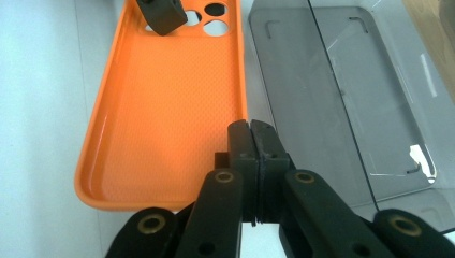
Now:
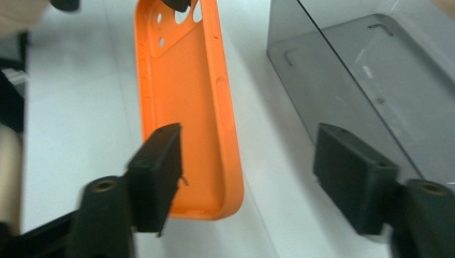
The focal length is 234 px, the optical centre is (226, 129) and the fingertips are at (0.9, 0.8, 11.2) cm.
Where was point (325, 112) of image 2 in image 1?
[294, 95]
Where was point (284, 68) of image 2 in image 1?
[263, 38]
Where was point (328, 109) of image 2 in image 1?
[297, 92]
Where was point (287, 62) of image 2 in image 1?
[266, 33]
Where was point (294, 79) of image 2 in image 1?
[270, 53]
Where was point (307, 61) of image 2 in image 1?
[288, 38]
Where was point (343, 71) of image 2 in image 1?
[317, 57]
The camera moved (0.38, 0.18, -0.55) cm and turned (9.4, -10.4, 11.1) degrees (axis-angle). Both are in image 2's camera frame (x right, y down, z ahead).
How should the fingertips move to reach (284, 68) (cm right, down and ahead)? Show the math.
In image 1: (263, 38)
Lens distortion: small
With the camera's turn undone = (263, 38) rotated by (-9.4, 10.4, -11.1) degrees = (290, 68)
Disparity in x = 290 - 284 = 6 px, too small to triangulate
Depth: about 22.8 cm
Right of the camera = (x - centre x) * depth / focal length = (284 - 226) * 22.8 / 234 = 5.7 cm
Down from the camera = (y - centre y) * depth / focal length = (68 - 129) * 22.8 / 234 = -5.9 cm
Offset = (right, down, depth) - fingertips = (5.7, -5.9, 22.8) - (0.9, 0.8, 11.2) = (4.8, -6.7, 11.6) cm
Would closing now pinch that exact spot? no
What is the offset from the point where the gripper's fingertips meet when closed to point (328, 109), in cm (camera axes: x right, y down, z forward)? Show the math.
In image 1: (297, 92)
Lens distortion: small, but the shift is too small to rely on once the turn is undone
Depth: about 17.0 cm
Right of the camera = (x - centre x) * depth / focal length = (328 - 226) * 17.0 / 234 = 7.4 cm
Down from the camera = (y - centre y) * depth / focal length = (109 - 129) * 17.0 / 234 = -1.5 cm
Offset = (right, down, depth) - fingertips = (7.4, -1.5, 17.0) - (0.9, 0.8, 11.2) = (6.5, -2.3, 5.8) cm
Would closing now pinch that exact spot? no
